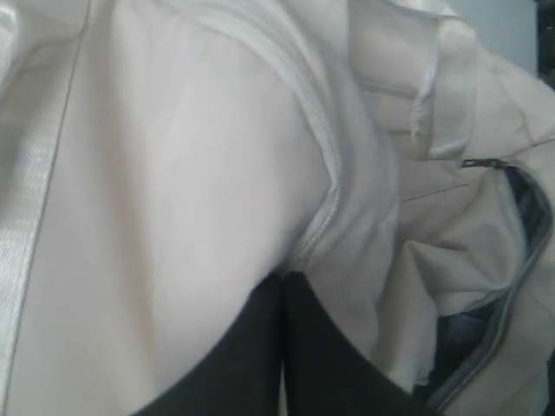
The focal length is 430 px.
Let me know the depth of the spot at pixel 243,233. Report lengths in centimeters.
12.7
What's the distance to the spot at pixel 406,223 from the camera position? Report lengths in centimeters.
37.5
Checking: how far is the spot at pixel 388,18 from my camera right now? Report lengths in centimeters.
34.1
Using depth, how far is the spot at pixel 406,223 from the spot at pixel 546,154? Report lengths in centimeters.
13.7
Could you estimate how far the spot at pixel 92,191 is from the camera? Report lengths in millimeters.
175
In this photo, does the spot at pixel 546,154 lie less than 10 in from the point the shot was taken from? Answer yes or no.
no
